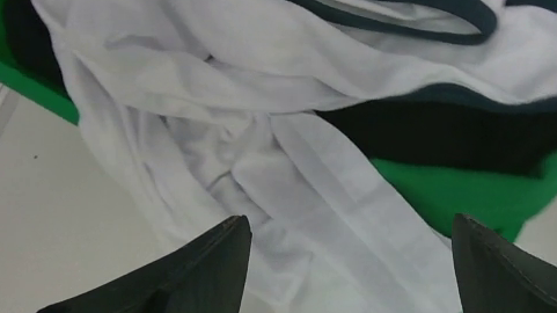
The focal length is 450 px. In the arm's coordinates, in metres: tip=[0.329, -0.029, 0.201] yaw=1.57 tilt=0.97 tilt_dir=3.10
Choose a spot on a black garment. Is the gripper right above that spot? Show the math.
Black garment: pixel (426, 133)
Spot straight below the gripper: (340, 220)
Error right in the picture ≈ 0.051 m
Error up in the picture ≈ 0.050 m
Picture right, in the arm's axes = (cos(yaw), sin(yaw)) = (cos(1.57), sin(1.57)) = (0.001, 1.000)
Picture up, in the arm's axes = (-sin(yaw), cos(yaw)) = (-1.000, 0.001)
Move = error right × picture right + error up × picture up = 0.051 × (0.001, 1.000) + 0.050 × (-1.000, 0.001) = (-0.050, 0.051) m
Target = tip + move = (0.329, -0.029) + (-0.050, 0.051) = (0.279, 0.022) m
Length of the move = √((-0.050)² + 0.051²) = 0.071 m
Lined up (within 0.02 m)? 0.071 ≥ 0.02, so no
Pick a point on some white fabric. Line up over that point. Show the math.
White fabric: pixel (195, 72)
Spot straight below the gripper: (340, 220)
Error right in the picture ≈ -0.074 m
Error up in the picture ≈ 0.075 m
Picture right, in the arm's axes = (cos(yaw), sin(yaw)) = (cos(1.57), sin(1.57)) = (0.001, 1.000)
Picture up, in the arm's axes = (-sin(yaw), cos(yaw)) = (-1.000, 0.001)
Move = error right × picture right + error up × picture up = -0.074 × (0.001, 1.000) + 0.075 × (-1.000, 0.001) = (-0.075, -0.074) m
Target = tip + move = (0.329, -0.029) + (-0.075, -0.074) = (0.254, -0.103) m
Length of the move = √((-0.075)² + (-0.074)²) = 0.105 m
Lined up before moving (within 0.02 m)? 0.105 ≥ 0.02, so no
